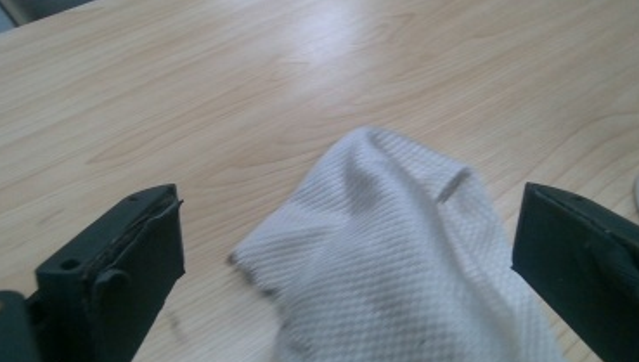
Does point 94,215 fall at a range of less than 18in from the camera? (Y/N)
Y
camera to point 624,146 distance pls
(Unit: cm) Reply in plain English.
Point 624,146 sits 21.7cm from the camera.
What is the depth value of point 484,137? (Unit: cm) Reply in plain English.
From where the picture was taken, point 484,137 is about 22.2cm away.
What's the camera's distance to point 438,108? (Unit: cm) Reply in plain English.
In this image, the depth of point 438,108 is roughly 23.6cm.
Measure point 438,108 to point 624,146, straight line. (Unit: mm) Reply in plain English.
As the crow flies, point 438,108 to point 624,146 is 103mm.
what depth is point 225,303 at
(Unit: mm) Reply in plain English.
Seen from the camera, point 225,303 lies at a depth of 170mm.
